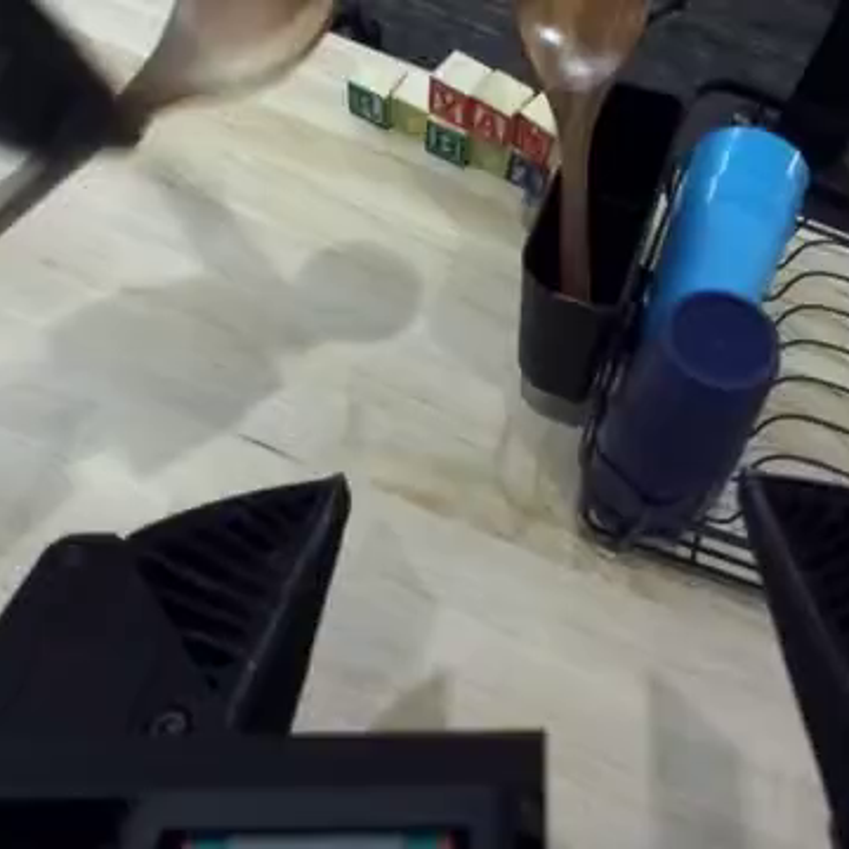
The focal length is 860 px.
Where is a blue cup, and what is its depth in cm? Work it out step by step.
Position in the image: (744, 185)
Endpoints: (670, 221), (780, 257)
Size in the image = √((780 - 670)² + (257 - 221)²) = 116 px
Real size ≈ 6.9 cm
Distance from the camera = focal length · real size / size in the image = 860 · 6.9 / 116 = 51.2 cm
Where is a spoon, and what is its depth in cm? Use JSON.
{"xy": [234, 43], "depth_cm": 31.5}
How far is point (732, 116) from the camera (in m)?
1.89
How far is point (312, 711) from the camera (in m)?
0.42
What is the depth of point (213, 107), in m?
0.58
